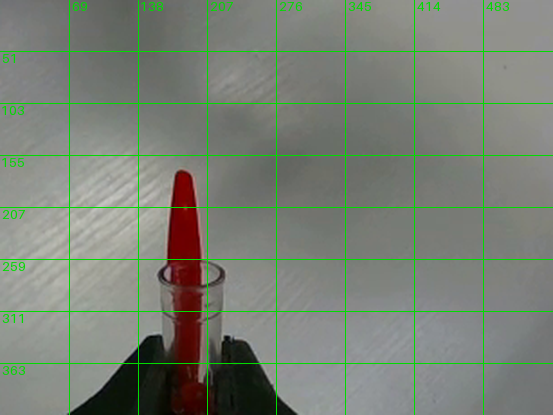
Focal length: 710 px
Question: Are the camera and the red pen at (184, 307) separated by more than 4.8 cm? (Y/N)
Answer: Y.

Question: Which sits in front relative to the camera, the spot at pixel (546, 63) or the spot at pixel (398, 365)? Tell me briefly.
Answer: The spot at pixel (398, 365) is in front.

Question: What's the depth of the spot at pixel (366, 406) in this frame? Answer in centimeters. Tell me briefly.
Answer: About 37 cm from the camera.

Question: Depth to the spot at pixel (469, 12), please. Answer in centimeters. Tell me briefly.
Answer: 45 cm, roughly.

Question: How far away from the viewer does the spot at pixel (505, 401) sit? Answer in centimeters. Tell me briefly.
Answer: The spot at pixel (505, 401) sits about 41 cm away.

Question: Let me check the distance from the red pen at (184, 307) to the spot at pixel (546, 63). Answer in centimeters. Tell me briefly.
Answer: Close to 41 cm.

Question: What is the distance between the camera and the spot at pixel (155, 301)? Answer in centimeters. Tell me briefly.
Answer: It's about 34 cm away.

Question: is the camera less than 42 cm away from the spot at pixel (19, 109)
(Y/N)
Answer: Y.

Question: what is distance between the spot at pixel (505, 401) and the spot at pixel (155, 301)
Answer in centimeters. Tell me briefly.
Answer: My estimate is 21 cm.

